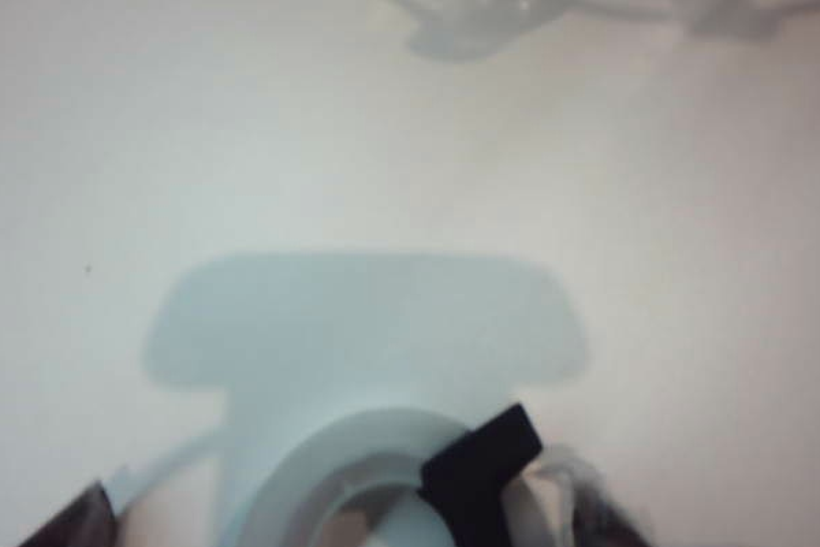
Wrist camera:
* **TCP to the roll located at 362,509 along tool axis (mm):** 8
